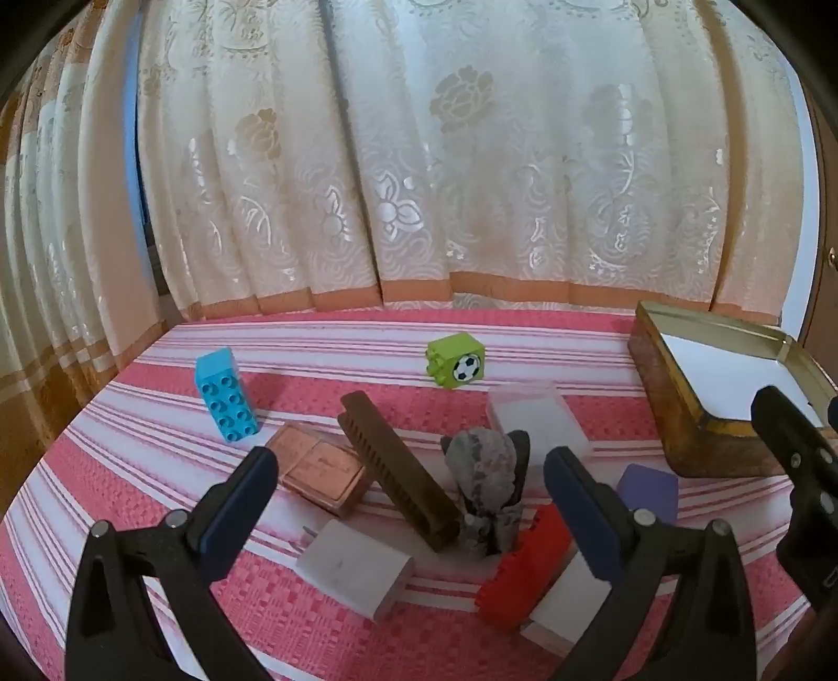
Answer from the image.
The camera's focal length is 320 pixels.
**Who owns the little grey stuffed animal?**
I can't tell from the photo who owns it.

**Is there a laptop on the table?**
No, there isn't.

**Which one is more in the foreground, the blue brick near 227,394 or the brown comb-like bar near 398,477?**
the brown comb-like bar

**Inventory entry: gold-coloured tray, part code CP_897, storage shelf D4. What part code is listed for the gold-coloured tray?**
The listed part code is CP_897.

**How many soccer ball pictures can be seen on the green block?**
Just one.

